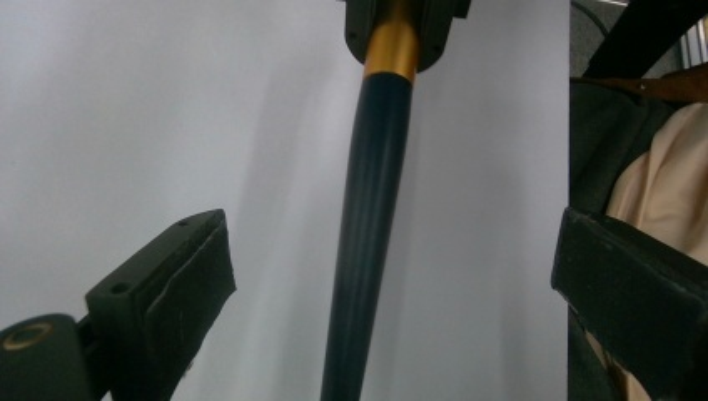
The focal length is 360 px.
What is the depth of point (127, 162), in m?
0.172
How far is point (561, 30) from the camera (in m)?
0.220
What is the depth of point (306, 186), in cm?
17.8
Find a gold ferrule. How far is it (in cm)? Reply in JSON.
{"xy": [394, 44], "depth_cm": 11.2}
